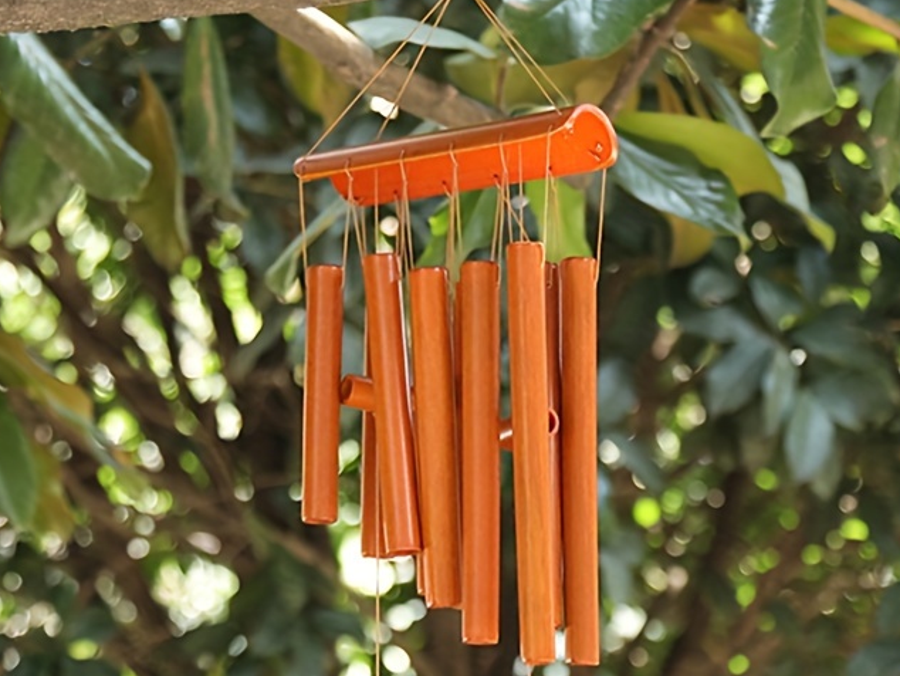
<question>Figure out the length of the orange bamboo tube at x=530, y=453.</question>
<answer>approximately 0.23 m</answer>
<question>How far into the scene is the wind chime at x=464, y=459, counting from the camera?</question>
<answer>approximately 1.36 m</answer>
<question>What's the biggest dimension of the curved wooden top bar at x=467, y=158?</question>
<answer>approximately 0.18 m</answer>
